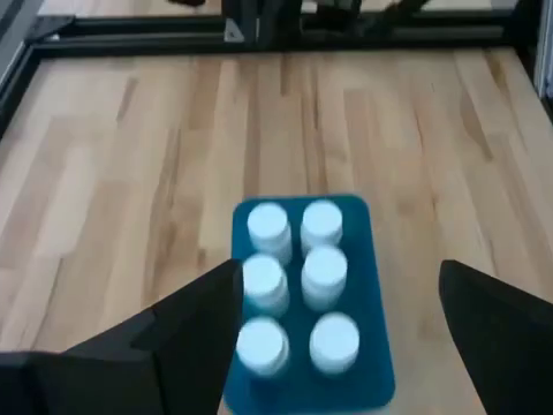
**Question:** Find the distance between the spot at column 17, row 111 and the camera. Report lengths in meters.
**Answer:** Maybe 0.546 meters.

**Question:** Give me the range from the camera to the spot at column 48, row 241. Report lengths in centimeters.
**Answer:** About 42.3 centimeters from the camera.

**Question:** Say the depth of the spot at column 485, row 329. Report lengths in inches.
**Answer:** It's about 3.1 inches away.

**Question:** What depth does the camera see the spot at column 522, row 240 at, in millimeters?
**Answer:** Approximately 381 millimeters.

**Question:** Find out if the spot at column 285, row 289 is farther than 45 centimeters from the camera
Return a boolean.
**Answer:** False

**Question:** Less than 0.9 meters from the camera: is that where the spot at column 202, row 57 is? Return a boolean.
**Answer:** True

